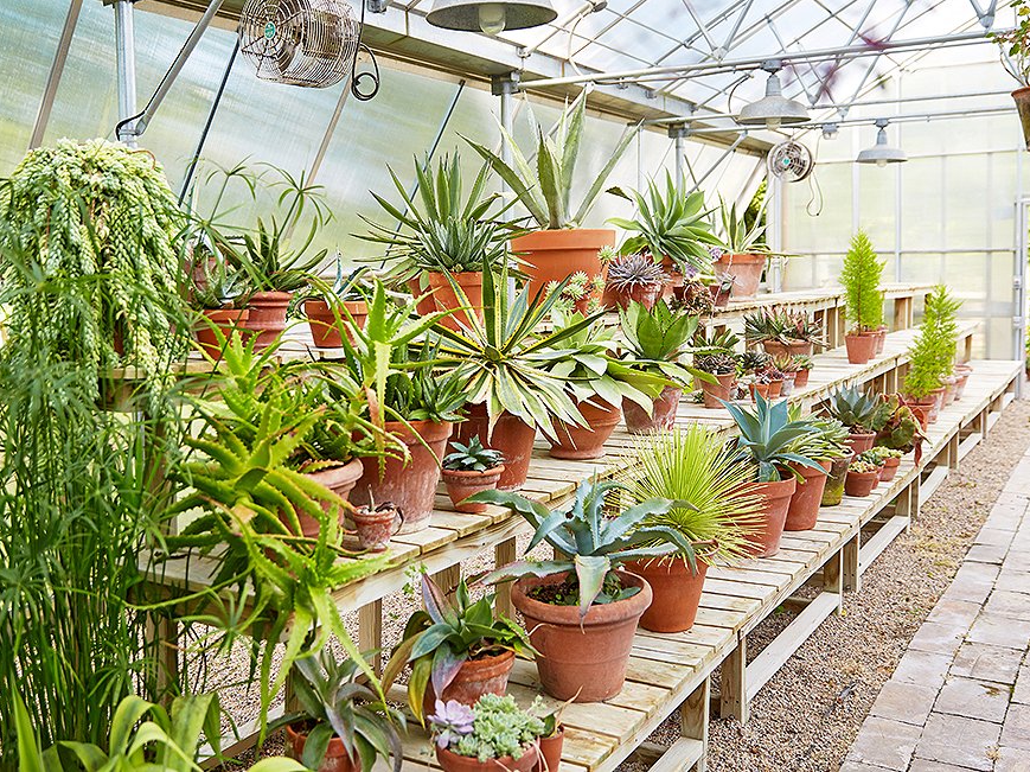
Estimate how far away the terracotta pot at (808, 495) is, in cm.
382.4
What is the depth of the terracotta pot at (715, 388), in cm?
405.5
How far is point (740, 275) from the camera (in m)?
4.50
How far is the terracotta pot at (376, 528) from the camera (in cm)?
193.8
